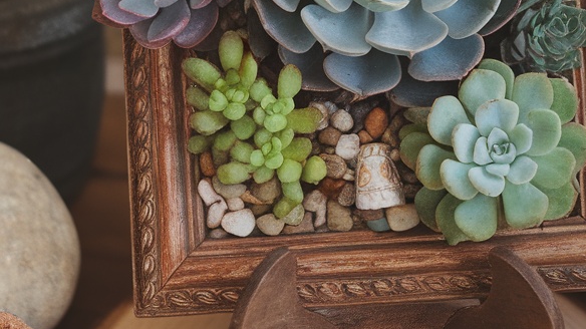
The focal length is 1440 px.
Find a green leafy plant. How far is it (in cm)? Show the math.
Pixel: (497, 152)
Edge pixels: (416, 198), (575, 109)
Apparent span = √((575 - 416)² + (198 - 109)²) = 182 px
True span ≈ 6.1 cm
Depth = focal length × true span / apparent span = 1440 × 6.1 / 182 = 48.3 cm
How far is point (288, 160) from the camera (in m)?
0.486
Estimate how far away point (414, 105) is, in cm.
48.9
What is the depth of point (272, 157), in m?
0.482
